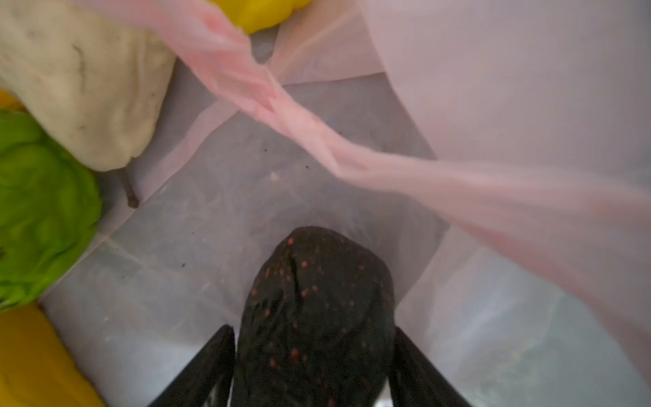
distance from point [311, 205] to the bumpy green ball at [37, 211] is roughly 98 millimetres
From the camera, point [311, 205] is more distant than point [114, 76] by 36 millimetres.
The vector from point [225, 263] to point [370, 395] has a length of 79 millimetres.
